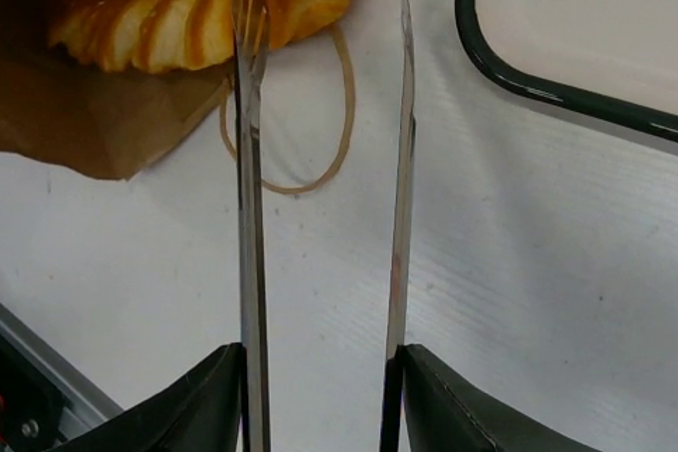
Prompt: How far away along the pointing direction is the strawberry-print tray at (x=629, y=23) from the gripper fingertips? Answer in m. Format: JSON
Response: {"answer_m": 0.121}

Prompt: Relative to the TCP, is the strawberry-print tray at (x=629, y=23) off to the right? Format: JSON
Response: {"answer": true}

